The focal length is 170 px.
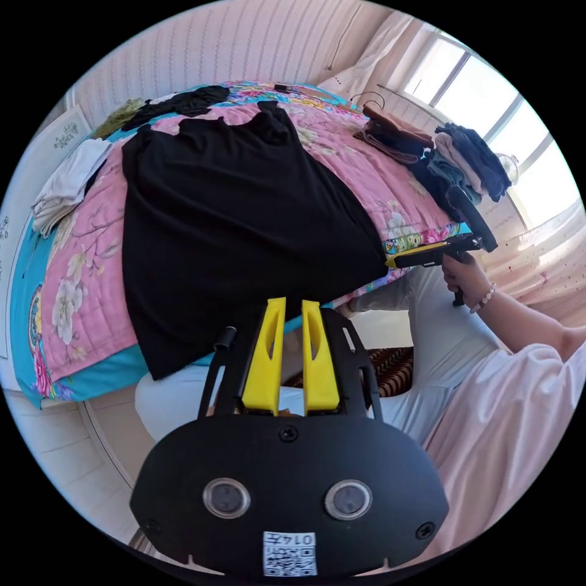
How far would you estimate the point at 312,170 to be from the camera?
1.180 feet

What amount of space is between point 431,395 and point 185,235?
510 mm

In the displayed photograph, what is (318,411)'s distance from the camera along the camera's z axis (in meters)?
0.061

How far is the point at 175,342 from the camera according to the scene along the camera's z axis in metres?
0.235

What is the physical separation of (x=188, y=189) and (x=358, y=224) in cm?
37.1

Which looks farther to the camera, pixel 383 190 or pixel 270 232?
pixel 383 190

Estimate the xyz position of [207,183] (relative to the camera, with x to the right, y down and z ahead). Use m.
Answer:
(-0.185, -0.240, 0.280)

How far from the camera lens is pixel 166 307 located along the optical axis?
229mm

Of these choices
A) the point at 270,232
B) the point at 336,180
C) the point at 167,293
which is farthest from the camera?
the point at 336,180

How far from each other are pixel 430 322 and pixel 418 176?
0.636 metres

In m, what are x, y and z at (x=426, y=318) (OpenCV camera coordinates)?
(0.315, 0.046, 0.345)

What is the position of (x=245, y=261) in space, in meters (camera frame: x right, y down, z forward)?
(-0.086, -0.064, 0.276)

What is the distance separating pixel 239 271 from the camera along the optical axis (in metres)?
0.271

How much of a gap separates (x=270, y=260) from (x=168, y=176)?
31.3 cm

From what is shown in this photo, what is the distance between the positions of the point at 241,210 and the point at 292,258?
136 mm

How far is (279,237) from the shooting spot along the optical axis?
29.8 centimetres

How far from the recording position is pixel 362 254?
34.8 centimetres

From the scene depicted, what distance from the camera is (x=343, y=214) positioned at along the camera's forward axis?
1.131 ft

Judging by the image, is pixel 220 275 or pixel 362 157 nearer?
pixel 220 275

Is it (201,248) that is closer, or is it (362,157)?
(201,248)

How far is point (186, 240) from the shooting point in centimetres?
25.1

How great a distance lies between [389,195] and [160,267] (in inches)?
23.25

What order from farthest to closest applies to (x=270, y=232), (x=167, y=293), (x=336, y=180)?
(x=336, y=180) → (x=270, y=232) → (x=167, y=293)
